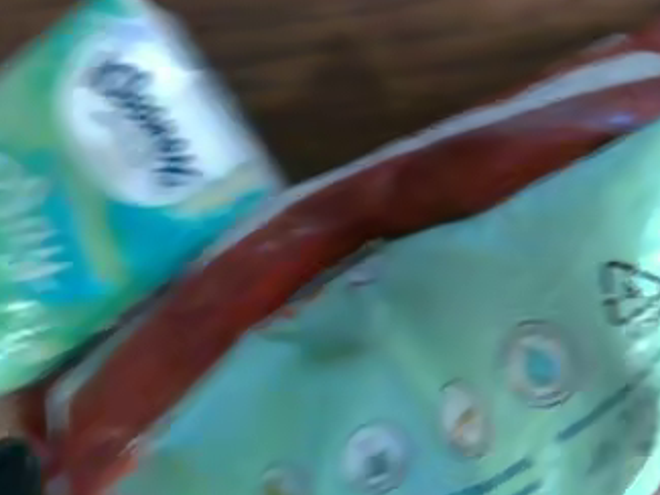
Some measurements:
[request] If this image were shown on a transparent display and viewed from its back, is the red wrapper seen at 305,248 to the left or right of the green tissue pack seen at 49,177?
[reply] left
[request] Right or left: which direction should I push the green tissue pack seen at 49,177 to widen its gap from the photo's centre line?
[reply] left
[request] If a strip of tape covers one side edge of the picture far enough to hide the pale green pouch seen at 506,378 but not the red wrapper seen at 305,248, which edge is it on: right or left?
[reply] right
